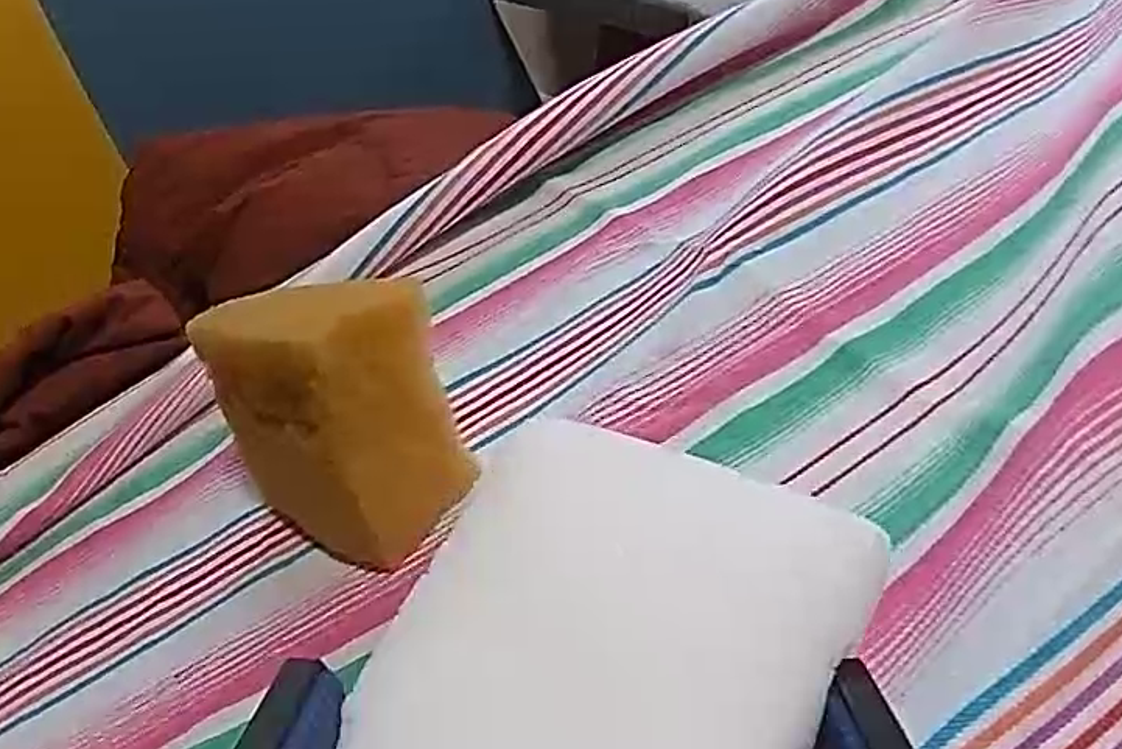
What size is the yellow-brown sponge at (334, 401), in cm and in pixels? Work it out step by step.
Physical size ≈ 7.1 cm
Opposite edges: (296, 287), (391, 571)
Size in pixels = √((391 − 296)² + (571 − 287)²) = 299 px
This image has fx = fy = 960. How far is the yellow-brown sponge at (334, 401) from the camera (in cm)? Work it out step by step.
Distance from the camera = focal length × physical size / size in pixels = 960 × 7.1 / 299 = 22.8 cm
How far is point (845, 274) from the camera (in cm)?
24.2
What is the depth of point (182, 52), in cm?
77.2
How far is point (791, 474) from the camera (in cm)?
19.6
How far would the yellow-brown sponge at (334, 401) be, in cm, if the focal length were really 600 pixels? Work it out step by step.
Distance from the camera = focal length × physical size / size in pixels = 600 × 7.1 / 299 = 14.2 cm
